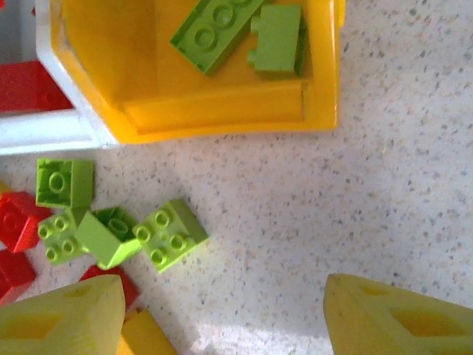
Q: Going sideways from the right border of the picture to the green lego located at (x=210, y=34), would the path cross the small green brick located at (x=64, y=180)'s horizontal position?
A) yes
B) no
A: B)
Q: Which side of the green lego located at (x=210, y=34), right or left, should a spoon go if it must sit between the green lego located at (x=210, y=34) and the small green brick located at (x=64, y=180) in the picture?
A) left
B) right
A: A)
